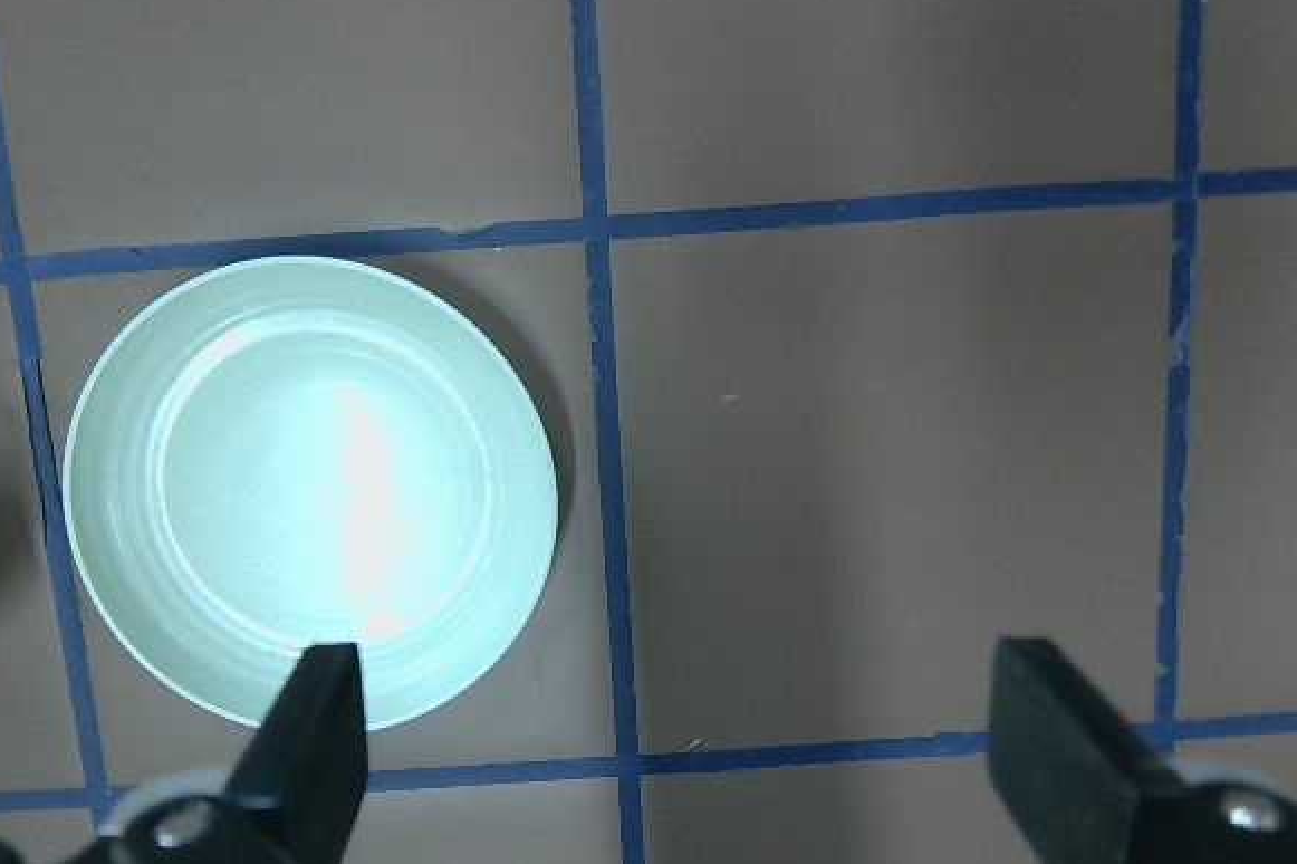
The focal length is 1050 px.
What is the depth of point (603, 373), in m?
0.436
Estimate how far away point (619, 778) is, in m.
0.469
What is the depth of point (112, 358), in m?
0.412
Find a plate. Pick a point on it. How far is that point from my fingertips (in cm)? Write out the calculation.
Where the fingertips would meet: at (675, 663), depth ≈ 15.9 cm
Plate: at (311, 463), depth ≈ 43.7 cm
Ahead = object depth − fingertip depth = 43.7 − 15.9 = 27.8 cm
Right of the fingertips ≈ -13.2 cm
Down from the fingertips ≈ -1.6 cm
Total distance = √(ahead² + right² + down²) = √(27.8² + (-13.2)² + (-1.6)²) = 30.8 cm
